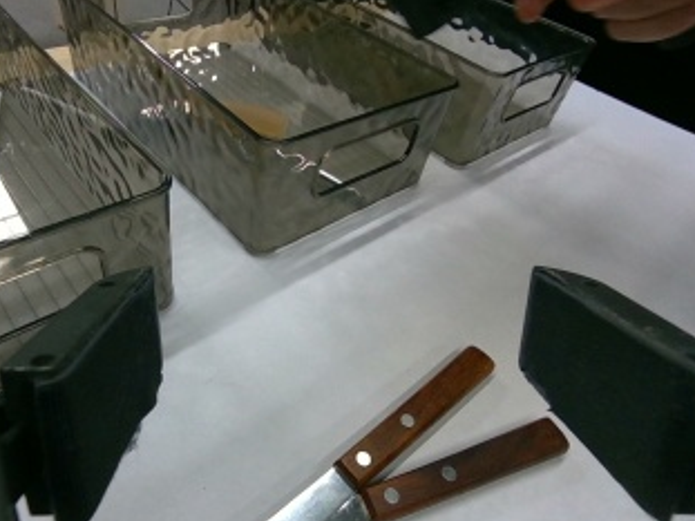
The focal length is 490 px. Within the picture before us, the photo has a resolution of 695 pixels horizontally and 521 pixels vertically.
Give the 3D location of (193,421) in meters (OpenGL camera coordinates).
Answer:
(-0.065, -0.068, -0.200)

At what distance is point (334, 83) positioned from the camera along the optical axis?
38.8 centimetres

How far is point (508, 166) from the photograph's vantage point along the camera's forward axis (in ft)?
1.31

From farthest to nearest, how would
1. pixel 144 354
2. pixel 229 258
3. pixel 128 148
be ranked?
pixel 229 258 → pixel 128 148 → pixel 144 354

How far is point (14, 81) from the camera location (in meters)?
0.31

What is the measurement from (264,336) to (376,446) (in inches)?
2.98

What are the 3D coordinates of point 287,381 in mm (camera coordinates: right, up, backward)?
(-28, -56, -223)

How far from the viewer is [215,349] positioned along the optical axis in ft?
0.74

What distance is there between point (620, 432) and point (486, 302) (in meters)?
0.21

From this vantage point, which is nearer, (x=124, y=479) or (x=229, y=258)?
(x=124, y=479)

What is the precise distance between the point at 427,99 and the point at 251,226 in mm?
127

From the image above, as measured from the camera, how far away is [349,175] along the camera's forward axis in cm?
34.4

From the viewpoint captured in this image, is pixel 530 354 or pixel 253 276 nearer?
pixel 530 354

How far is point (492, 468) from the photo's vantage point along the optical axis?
0.670 ft

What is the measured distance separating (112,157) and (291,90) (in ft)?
0.75

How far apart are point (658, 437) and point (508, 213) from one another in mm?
296

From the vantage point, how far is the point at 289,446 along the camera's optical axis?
20.2cm

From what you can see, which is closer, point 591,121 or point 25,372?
point 25,372

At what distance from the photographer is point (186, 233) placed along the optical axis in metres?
0.28

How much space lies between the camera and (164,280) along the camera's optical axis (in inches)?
8.78

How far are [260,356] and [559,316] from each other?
0.17 meters

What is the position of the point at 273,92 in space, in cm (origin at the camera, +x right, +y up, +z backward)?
(-6.4, 14.4, -41.2)

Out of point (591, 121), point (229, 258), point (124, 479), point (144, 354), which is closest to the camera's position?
point (144, 354)
